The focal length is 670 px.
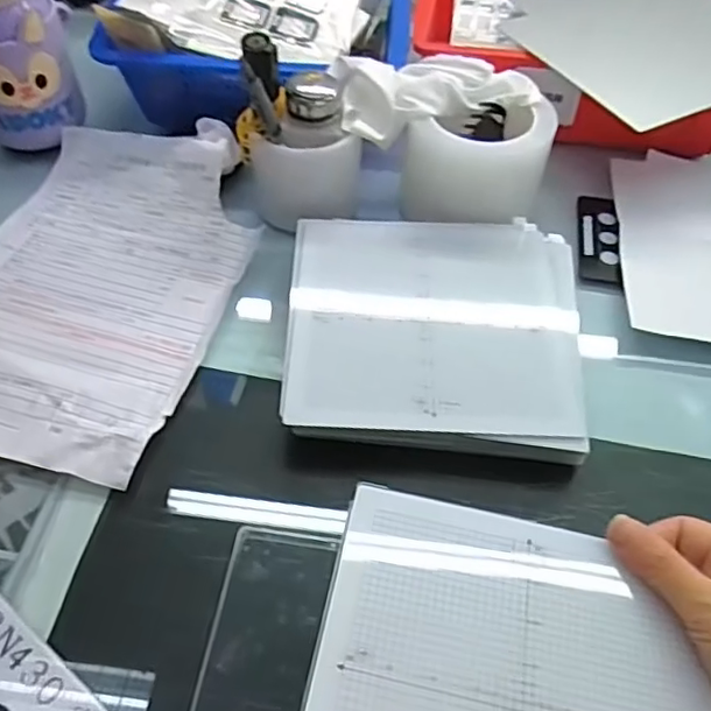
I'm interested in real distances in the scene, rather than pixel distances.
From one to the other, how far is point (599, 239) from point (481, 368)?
197 mm

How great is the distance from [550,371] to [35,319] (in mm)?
360

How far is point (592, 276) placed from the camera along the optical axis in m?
0.526

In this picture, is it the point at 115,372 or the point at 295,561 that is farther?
the point at 115,372

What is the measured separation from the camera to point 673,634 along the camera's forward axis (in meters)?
0.305

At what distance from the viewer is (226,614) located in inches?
13.92

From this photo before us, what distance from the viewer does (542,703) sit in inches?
11.32

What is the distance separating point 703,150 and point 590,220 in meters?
0.148

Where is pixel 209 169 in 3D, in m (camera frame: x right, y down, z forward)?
(-0.119, -0.151, 0.543)

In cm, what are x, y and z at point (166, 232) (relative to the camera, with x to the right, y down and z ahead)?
(-15.0, -9.7, 53.0)

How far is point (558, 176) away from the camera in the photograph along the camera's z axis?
0.598 meters

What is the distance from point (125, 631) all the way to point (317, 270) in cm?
26.0

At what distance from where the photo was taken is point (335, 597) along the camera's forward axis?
0.308 meters

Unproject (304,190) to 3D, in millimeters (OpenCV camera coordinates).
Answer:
(-40, -129, 524)

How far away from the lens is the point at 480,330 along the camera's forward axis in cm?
44.5

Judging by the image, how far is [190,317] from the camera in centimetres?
48.1

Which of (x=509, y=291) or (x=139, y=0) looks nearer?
(x=509, y=291)

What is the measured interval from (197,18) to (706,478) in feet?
1.791

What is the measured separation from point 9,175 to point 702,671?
649 mm

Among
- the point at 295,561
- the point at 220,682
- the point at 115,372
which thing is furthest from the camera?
the point at 115,372

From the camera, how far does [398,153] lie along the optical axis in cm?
53.8

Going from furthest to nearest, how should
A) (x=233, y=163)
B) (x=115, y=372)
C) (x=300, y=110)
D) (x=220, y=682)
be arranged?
(x=233, y=163)
(x=300, y=110)
(x=115, y=372)
(x=220, y=682)

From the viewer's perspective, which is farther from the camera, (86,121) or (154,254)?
(86,121)
